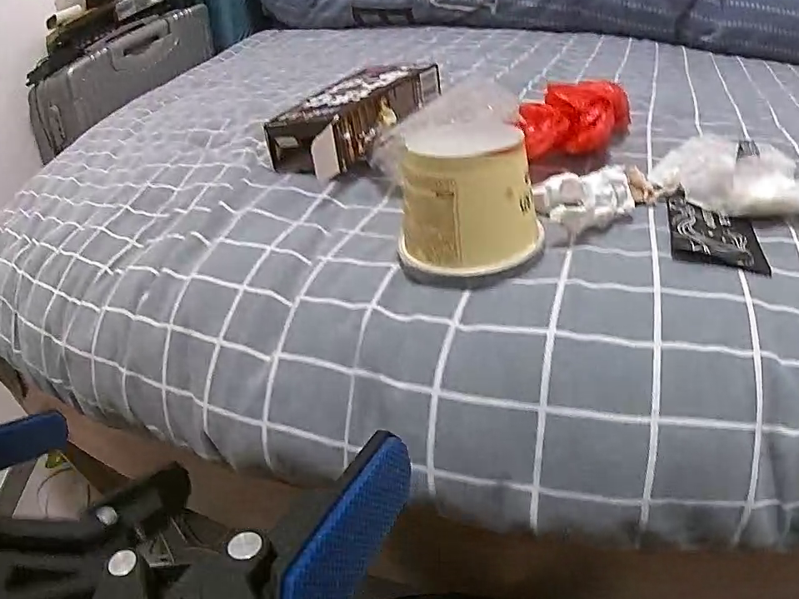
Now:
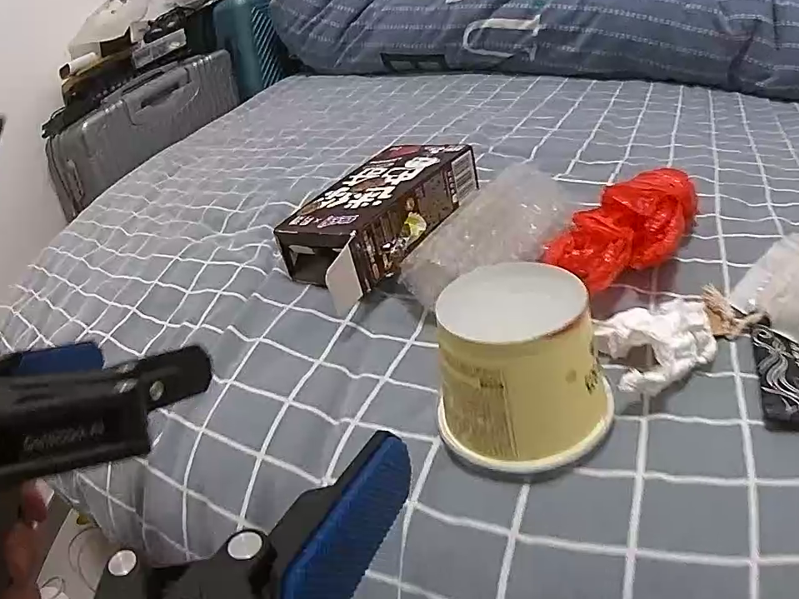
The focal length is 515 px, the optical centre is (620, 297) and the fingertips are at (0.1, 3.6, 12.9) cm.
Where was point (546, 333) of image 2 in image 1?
[489, 151]
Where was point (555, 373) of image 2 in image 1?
[495, 188]
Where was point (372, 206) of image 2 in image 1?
[352, 102]
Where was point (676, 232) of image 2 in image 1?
[607, 125]
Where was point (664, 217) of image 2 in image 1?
[597, 112]
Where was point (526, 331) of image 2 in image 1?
[474, 150]
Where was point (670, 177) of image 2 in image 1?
[604, 85]
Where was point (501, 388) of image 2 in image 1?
[451, 197]
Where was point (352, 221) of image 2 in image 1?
[335, 111]
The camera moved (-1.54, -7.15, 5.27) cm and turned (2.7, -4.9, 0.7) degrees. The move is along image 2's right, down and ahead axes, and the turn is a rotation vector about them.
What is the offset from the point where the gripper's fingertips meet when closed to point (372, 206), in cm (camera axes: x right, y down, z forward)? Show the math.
Match in image 1: (352, 102)
Lens distortion: too large to triangulate
Estimated depth ≈ 30.3 cm
Right of the camera ≈ -16.1 cm
Down from the camera ≈ -5.9 cm
Offset = (right, down, depth) - fingertips = (-16.1, -5.9, 30.3) - (0.1, 3.6, 12.9) = (-16.2, -9.5, 17.4) cm
Between the fingers? no
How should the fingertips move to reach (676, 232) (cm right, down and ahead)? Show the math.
Match in image 1: (607, 125)
Lens distortion: too large to triangulate
Estimated depth ≈ 32.5 cm
Right of the camera = (x - centre x) × depth / focal length = (676 - 620) × 32.5 / 515 = 3.5 cm
Down from the camera = (y - centre y) × depth / focal length = (232 - 297) × 32.5 / 515 = -4.1 cm
Offset = (right, down, depth) - fingertips = (3.5, -4.1, 32.5) - (0.1, 3.6, 12.9) = (3.4, -7.7, 19.6) cm
Between the fingers? no
